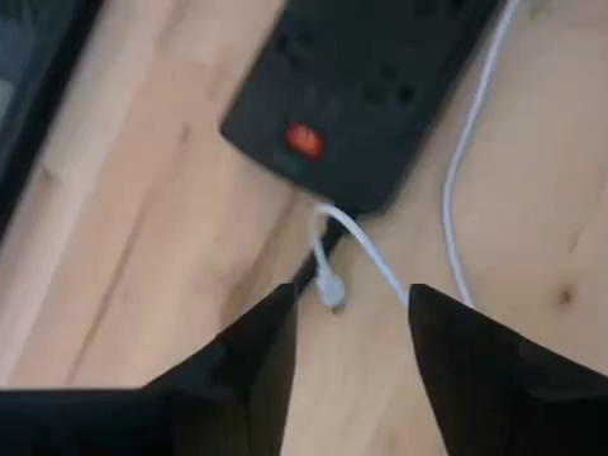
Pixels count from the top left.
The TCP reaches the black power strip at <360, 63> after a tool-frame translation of 0.01 m right, 0.06 m up and 0.11 m forward.
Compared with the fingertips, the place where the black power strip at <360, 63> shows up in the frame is higher.
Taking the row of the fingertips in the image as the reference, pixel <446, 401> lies below it.
